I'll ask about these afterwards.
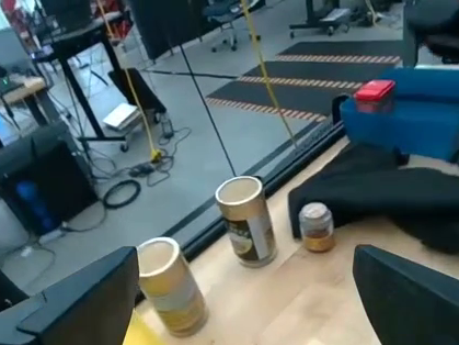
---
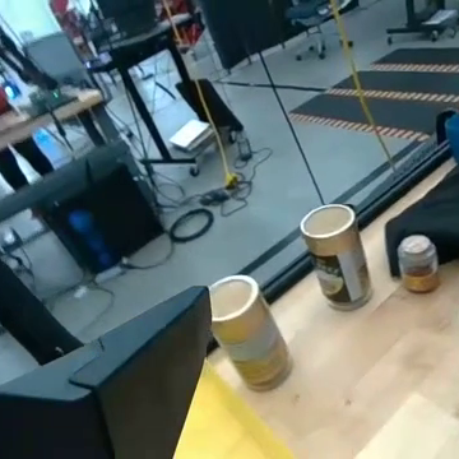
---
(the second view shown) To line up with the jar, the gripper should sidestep right.
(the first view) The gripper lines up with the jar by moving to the right.
